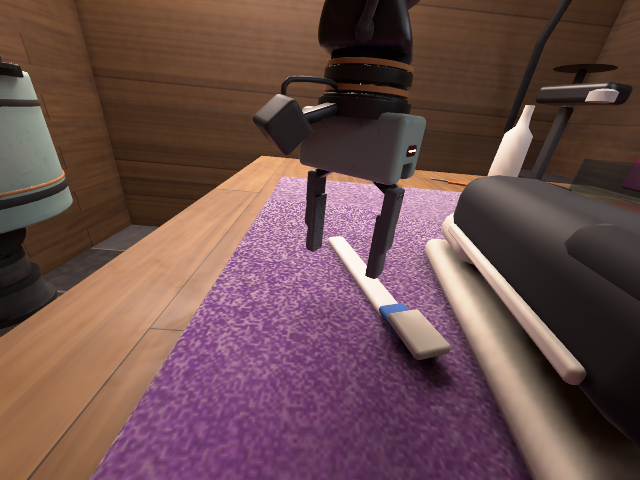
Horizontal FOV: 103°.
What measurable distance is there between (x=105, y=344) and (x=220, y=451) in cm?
14.3

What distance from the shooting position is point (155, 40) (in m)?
1.558

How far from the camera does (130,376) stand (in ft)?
0.619

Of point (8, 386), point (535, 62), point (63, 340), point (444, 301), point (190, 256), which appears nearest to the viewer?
point (8, 386)

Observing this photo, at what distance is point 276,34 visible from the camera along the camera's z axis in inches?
60.72

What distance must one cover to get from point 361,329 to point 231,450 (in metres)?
0.131

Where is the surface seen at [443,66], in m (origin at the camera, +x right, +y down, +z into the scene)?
(0.778, -1.092, 1.609)

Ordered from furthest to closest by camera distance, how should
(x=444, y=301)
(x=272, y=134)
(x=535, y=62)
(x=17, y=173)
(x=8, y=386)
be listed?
1. (x=535, y=62)
2. (x=17, y=173)
3. (x=444, y=301)
4. (x=8, y=386)
5. (x=272, y=134)

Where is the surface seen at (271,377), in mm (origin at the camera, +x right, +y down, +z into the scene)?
(-35, 99, 184)

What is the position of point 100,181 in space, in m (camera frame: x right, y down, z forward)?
(-1.512, -0.403, 1.760)

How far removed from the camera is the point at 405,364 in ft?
0.668

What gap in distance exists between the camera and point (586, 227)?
5.77 inches

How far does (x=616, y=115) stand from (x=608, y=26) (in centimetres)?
55.9

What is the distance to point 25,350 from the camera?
0.200m

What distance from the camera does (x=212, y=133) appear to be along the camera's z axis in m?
1.789

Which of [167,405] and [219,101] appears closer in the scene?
[167,405]

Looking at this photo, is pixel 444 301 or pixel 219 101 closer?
pixel 444 301

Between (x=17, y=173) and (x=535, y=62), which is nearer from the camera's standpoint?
(x=17, y=173)

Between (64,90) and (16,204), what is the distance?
1.580 meters

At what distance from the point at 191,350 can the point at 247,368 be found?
4.8 cm

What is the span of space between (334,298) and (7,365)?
0.853ft

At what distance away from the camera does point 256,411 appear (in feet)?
0.532

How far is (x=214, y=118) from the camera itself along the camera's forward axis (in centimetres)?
174.7
